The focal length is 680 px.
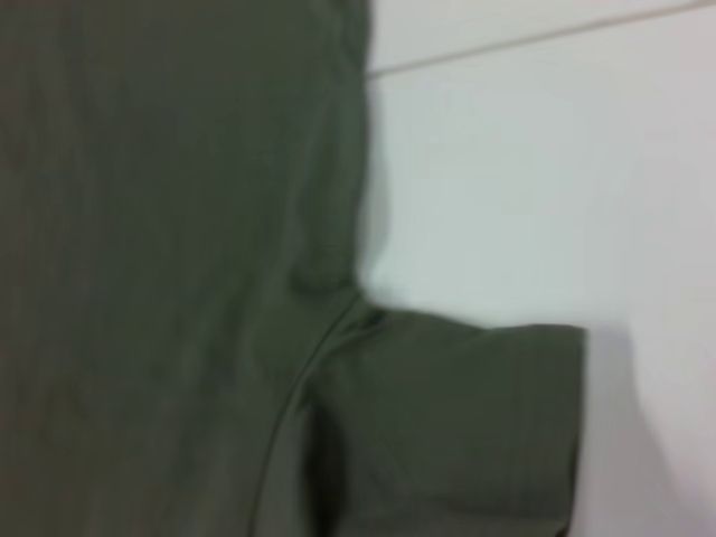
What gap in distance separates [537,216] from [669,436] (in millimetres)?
98

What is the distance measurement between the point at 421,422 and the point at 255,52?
226 mm

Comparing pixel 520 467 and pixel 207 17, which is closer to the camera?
pixel 520 467

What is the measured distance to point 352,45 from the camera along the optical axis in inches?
13.88

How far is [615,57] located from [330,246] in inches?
6.00

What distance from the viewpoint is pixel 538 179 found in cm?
28.7

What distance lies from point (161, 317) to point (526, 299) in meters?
0.162

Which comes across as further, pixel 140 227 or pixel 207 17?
pixel 207 17

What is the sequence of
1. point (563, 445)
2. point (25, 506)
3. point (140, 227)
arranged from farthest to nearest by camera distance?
point (140, 227)
point (25, 506)
point (563, 445)

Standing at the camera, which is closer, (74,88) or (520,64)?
(520,64)

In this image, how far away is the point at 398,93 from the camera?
0.330m

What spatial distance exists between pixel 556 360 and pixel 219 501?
0.137 m

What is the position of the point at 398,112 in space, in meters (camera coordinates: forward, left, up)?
(0.324, -0.016, 0.075)

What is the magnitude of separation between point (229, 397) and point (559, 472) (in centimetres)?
13.1

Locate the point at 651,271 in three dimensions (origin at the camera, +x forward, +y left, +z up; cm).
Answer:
(25.6, -10.7, 0.0)

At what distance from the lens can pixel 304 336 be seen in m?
0.279

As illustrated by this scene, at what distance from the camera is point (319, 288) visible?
0.292 m

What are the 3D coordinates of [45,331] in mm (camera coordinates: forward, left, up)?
(324, 151, -29)

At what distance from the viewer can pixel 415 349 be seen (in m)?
0.263

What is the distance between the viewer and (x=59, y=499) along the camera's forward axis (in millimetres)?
282

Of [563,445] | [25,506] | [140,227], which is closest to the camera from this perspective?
[563,445]

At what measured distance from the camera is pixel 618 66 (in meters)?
0.302

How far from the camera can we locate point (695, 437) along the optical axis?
0.741ft
